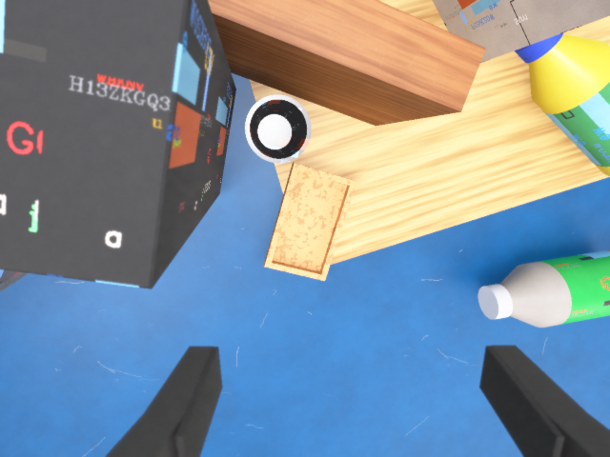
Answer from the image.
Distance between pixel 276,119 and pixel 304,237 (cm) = 10.1
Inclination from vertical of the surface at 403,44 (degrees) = 90
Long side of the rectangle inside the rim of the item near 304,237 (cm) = 8.1
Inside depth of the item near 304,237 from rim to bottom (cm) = 0.8
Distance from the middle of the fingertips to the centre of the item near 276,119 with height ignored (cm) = 6.6
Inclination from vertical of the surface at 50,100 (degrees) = 90
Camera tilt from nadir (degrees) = 15
